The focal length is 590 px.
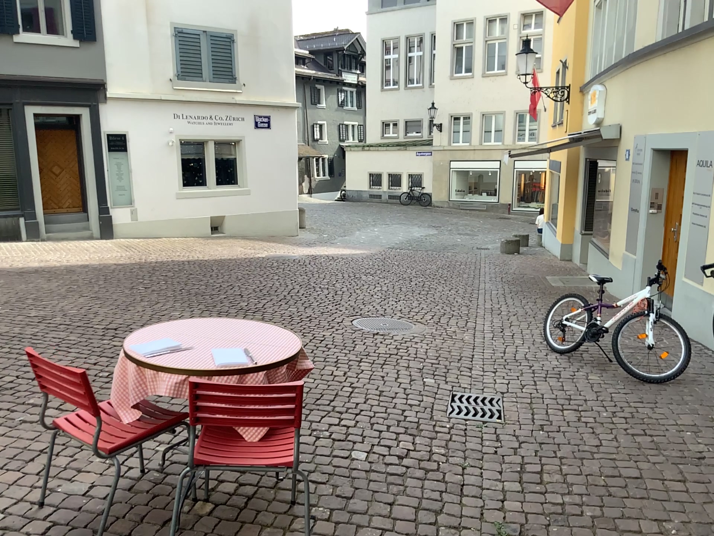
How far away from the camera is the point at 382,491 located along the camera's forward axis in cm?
297

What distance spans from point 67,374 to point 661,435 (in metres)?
3.42

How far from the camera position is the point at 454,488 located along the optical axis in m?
3.03

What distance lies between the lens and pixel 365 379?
186 inches

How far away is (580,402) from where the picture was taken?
435 cm

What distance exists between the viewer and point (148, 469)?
9.99 feet

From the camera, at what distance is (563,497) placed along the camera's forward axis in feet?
9.69

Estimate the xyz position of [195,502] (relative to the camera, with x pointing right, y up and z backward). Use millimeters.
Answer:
(-715, -1074, -2729)

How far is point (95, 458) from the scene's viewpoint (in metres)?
3.09

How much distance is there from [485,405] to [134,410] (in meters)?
2.61

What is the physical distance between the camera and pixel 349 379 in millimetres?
4703

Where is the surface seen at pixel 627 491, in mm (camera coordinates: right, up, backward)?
(1404, -1132, -3018)

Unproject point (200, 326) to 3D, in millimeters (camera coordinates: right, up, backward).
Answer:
(-751, -292, -2973)

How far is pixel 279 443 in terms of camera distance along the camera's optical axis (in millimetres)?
2330
